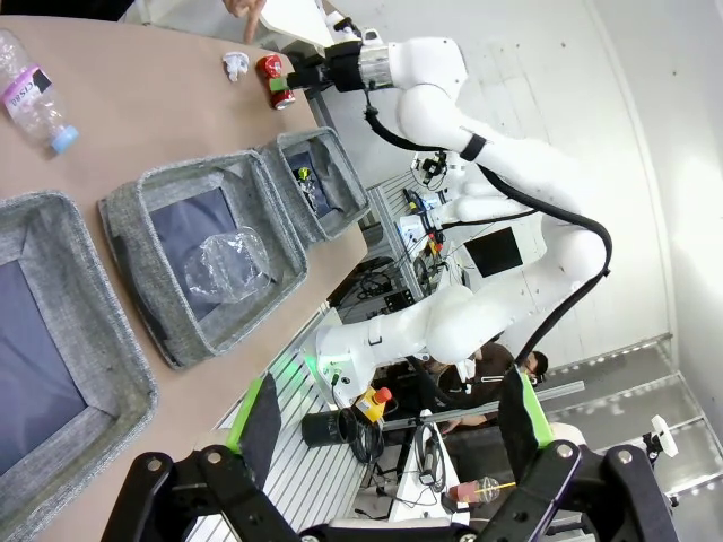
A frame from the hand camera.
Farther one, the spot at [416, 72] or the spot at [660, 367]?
the spot at [660, 367]
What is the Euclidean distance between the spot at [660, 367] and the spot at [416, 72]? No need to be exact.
about 3608 millimetres
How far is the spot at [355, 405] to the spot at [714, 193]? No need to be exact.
about 2474 millimetres
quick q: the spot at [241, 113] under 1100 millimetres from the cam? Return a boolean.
true
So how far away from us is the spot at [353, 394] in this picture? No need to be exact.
about 1023 millimetres
